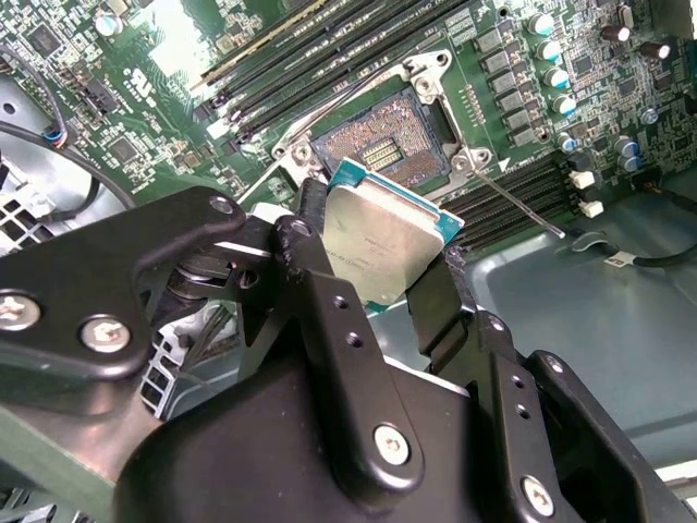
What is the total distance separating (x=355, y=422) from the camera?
63 millimetres

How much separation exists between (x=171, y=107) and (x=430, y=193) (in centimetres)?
14.6

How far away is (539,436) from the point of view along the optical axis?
81mm

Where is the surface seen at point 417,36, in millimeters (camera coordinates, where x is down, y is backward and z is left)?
(-103, -199, -33)

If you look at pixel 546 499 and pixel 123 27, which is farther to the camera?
pixel 123 27

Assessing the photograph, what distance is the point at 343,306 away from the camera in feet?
0.289

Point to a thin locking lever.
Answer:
(521, 205)

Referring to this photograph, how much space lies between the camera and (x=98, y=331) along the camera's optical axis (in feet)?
0.198

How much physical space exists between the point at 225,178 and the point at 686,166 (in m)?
0.254

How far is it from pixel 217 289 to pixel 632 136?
22.9 cm

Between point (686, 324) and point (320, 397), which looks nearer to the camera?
point (320, 397)

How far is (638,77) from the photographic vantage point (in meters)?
0.208

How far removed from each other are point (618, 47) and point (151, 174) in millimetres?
247

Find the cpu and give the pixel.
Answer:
[383, 242]

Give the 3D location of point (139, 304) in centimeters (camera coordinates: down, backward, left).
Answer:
(0.7, -6.9, 3.3)

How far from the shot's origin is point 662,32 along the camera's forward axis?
0.192m

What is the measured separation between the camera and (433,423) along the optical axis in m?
0.080

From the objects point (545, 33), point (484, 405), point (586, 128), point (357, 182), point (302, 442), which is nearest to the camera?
point (302, 442)

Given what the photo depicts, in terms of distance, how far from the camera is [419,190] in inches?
9.54
